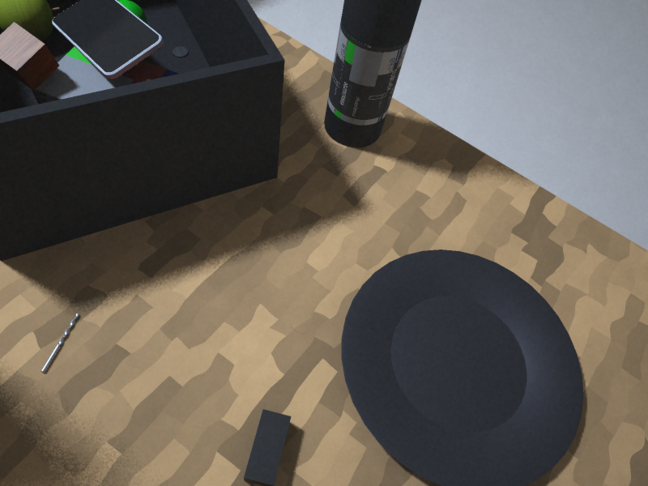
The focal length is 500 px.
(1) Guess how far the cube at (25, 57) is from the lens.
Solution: It's roughly 494 mm from the lens.
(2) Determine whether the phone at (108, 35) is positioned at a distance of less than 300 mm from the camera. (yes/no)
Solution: no
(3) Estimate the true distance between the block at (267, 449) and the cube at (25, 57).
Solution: It comes to 441 mm.
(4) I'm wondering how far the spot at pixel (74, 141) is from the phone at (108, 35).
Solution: About 201 mm, straight-line.
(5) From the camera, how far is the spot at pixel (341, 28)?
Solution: Around 523 mm.
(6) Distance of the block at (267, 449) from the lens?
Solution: Around 418 mm.
